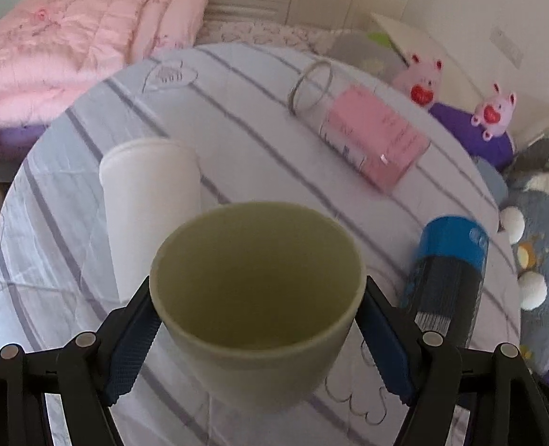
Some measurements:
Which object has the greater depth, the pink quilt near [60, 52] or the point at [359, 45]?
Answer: point at [359, 45]
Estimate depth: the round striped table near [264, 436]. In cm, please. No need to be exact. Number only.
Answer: 15
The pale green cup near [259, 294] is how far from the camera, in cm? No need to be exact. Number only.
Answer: 15
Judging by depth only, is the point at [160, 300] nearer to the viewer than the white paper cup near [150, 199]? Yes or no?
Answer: Yes
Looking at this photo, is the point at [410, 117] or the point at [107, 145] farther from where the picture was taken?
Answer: point at [410, 117]
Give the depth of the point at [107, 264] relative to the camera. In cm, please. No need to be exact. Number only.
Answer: 18
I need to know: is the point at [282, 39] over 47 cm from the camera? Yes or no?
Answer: Yes
